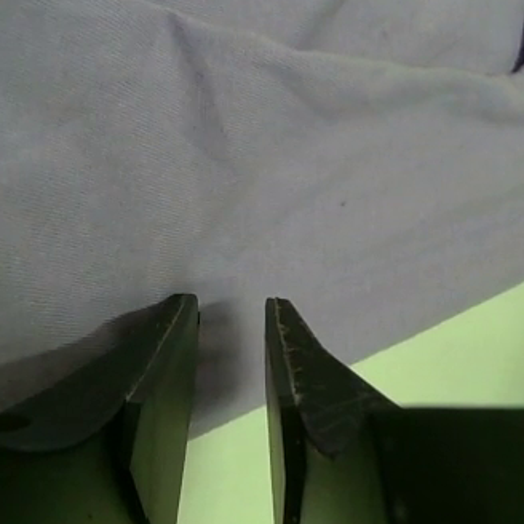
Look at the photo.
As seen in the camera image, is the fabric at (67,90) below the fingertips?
No.
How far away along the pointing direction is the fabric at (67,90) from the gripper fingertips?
1.5 cm.
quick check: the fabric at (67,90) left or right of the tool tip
Left.
